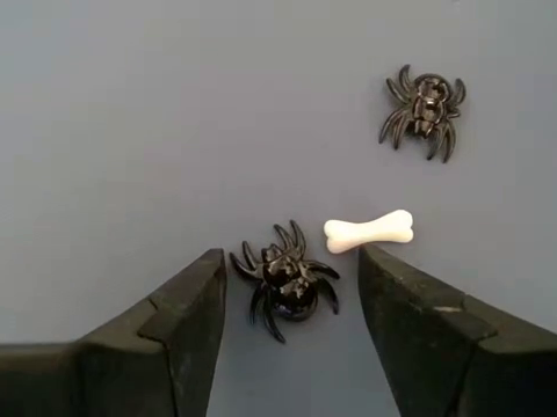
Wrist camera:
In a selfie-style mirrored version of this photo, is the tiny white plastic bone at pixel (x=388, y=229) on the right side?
no
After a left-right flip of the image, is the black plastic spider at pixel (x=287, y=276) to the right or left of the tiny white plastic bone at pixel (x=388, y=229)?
right
